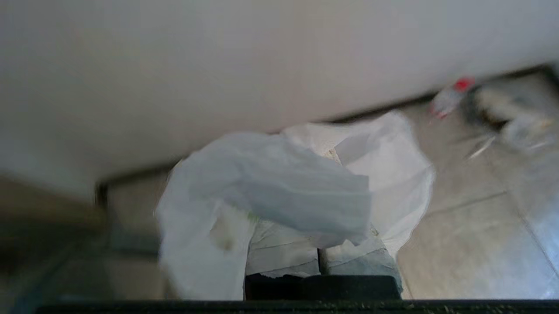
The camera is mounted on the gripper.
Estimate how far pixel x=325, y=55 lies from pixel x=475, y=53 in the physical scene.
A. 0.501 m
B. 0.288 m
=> A
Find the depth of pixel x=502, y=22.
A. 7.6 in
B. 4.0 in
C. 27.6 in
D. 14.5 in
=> C
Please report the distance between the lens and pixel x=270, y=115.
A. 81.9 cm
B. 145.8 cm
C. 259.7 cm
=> A
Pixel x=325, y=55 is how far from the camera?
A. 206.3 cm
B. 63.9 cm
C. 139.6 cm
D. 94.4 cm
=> B
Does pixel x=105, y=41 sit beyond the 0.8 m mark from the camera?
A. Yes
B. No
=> B
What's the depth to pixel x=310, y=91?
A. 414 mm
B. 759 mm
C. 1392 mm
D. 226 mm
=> B
